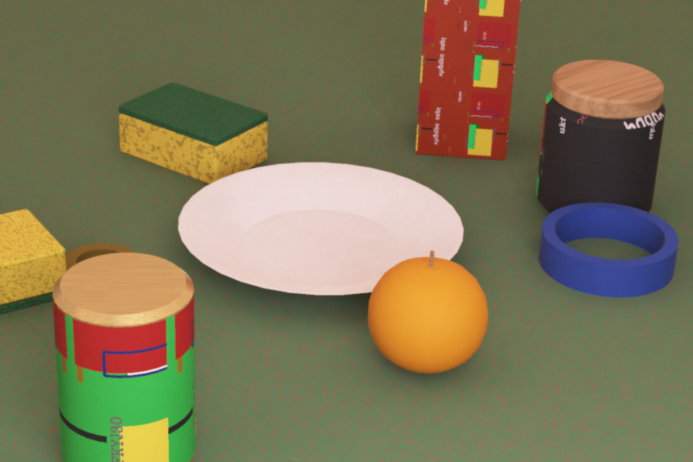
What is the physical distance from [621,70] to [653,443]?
340mm

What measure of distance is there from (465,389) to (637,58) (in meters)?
0.592

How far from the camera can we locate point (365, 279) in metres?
1.057

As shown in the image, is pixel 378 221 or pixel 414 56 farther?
pixel 414 56

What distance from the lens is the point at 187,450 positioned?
0.862 meters

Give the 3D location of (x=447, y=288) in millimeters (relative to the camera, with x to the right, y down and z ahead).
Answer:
(60, 34, 931)

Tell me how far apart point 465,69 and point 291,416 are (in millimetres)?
391

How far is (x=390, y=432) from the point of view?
90.8cm

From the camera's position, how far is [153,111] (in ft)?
3.942

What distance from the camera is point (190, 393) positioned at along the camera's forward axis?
0.849 metres

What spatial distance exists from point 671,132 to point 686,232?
0.179 m

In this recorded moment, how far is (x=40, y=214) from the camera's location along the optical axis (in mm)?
1131

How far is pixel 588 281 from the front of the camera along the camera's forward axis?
3.460ft

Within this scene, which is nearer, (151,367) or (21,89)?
(151,367)

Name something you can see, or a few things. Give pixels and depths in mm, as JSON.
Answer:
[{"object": "jar", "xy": [600, 136], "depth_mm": 1105}]

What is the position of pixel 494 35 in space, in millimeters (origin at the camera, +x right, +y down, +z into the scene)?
(112, -148, 1193)

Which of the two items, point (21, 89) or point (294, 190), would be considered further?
point (21, 89)

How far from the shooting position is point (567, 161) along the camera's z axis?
1.126m
